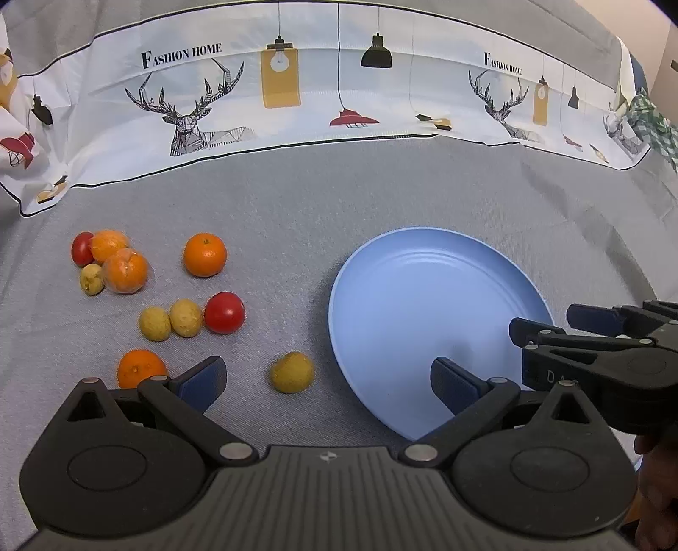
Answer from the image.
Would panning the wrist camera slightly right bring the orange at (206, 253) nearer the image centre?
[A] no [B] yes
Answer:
A
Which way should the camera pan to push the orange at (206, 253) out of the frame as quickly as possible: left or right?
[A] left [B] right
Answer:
B
